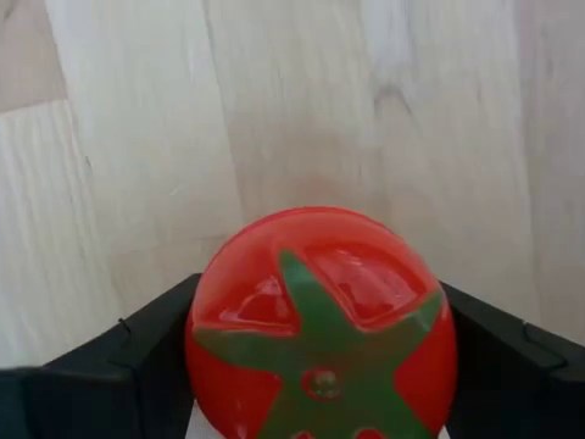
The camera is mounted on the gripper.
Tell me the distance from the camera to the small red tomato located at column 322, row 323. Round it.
3 inches
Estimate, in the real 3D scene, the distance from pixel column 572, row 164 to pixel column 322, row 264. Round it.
4 inches
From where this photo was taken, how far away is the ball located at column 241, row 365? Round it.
3 inches
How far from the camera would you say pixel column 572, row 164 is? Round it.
5 inches
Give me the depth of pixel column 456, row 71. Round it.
5 inches
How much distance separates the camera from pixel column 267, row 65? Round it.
5 inches
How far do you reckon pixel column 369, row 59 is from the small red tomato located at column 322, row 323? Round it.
4 inches
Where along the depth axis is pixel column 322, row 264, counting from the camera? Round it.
3 inches
